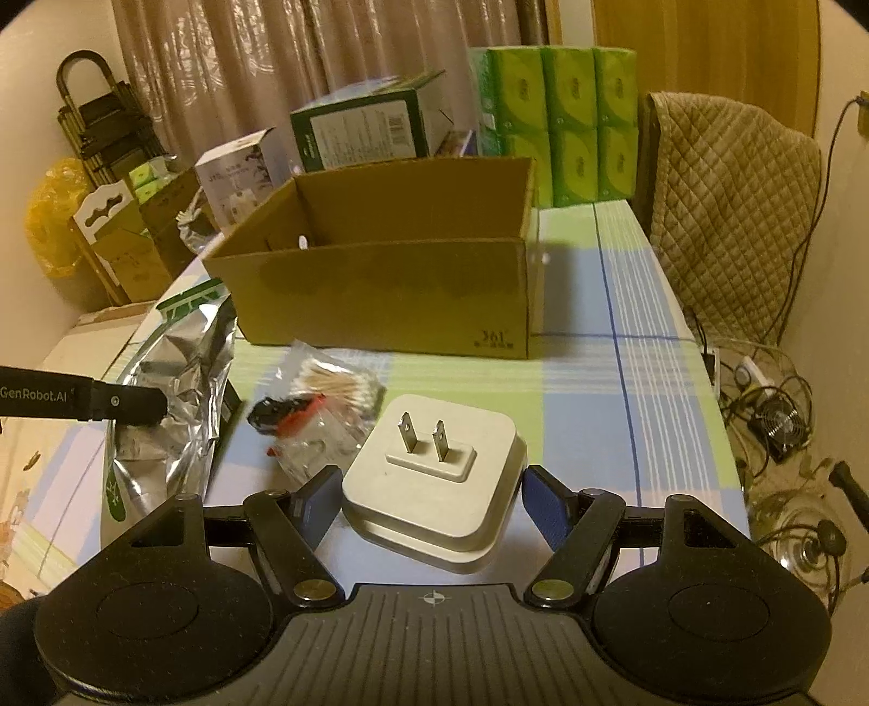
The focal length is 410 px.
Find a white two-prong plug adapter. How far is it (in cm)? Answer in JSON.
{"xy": [435, 478], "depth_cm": 12.5}
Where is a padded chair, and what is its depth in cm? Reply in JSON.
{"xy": [728, 207], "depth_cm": 57.0}
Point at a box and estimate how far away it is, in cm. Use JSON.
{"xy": [381, 294], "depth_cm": 35.6}
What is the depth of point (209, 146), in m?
1.467
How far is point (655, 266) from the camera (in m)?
0.454
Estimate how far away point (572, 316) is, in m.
0.414
